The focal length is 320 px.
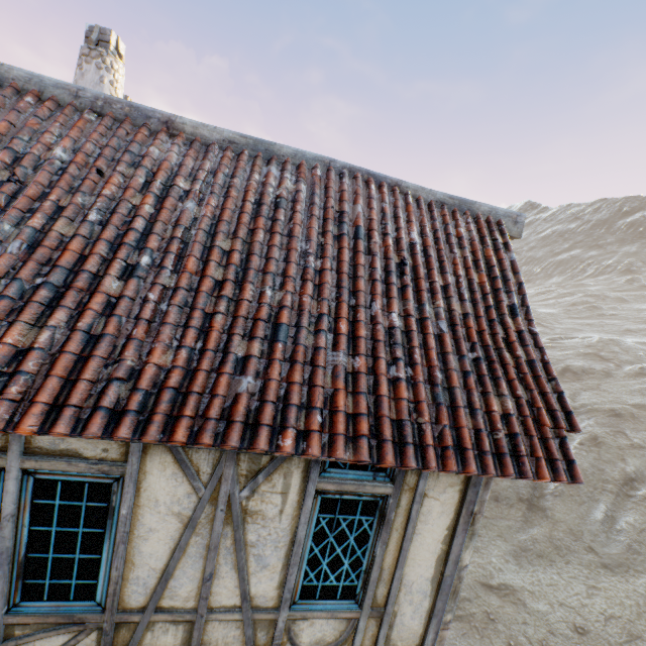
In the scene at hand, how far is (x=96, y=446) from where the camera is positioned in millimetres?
2688

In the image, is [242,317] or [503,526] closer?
[242,317]

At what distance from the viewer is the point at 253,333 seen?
303 cm

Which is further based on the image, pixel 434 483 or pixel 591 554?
pixel 591 554

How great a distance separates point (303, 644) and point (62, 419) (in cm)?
335

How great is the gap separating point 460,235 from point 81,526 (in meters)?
5.44

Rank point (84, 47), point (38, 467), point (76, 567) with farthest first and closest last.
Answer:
point (84, 47)
point (76, 567)
point (38, 467)

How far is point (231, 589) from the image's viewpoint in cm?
313

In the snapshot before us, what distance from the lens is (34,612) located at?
110 inches

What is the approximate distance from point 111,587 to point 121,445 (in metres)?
1.33

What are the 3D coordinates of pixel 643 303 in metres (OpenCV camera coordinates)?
(50.69, -3.11, 51.09)

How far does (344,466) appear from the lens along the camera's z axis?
10.3 ft

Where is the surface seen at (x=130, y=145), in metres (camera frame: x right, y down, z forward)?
(-2.26, -2.08, 3.80)

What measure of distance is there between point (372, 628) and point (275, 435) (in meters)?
2.74

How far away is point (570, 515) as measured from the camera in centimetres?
1802

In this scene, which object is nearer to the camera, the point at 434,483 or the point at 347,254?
the point at 434,483

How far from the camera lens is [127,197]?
3.42 meters

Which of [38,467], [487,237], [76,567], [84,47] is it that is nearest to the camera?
[38,467]

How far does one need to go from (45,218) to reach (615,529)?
2575cm

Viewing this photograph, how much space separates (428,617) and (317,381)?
10.3 ft

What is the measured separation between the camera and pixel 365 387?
3.05 metres

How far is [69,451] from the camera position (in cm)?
265

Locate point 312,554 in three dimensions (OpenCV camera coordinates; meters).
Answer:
(-0.11, 2.32, 3.24)
